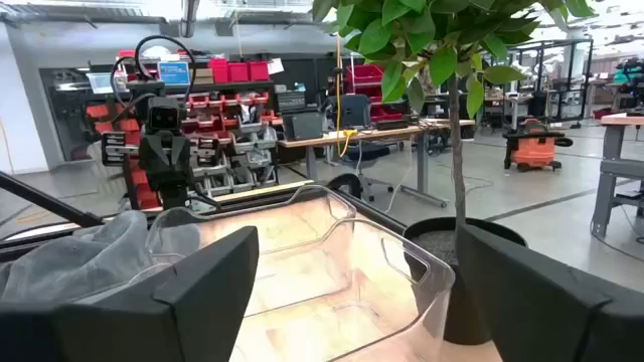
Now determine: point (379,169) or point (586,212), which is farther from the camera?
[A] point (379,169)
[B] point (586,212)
A
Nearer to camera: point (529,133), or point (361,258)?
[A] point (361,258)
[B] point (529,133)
A
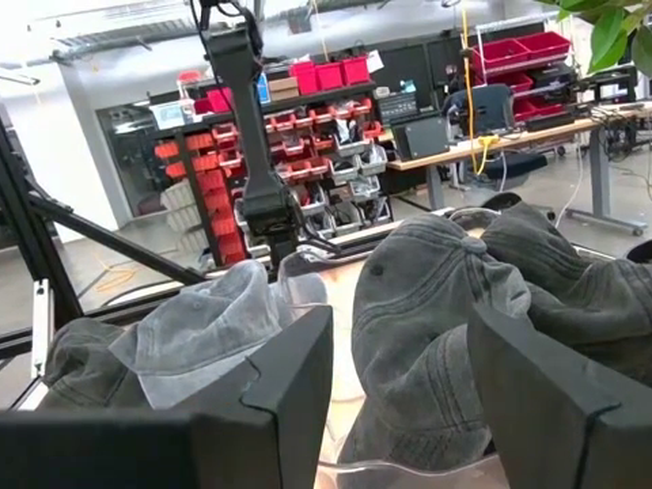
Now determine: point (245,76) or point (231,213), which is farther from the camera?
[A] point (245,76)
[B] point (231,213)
B
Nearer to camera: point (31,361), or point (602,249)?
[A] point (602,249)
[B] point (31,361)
B
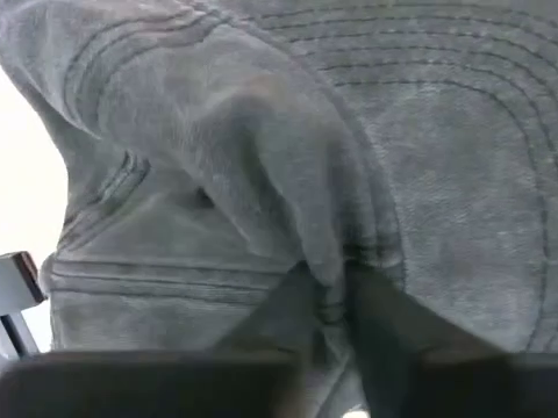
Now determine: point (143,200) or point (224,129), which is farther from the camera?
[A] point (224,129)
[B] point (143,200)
B
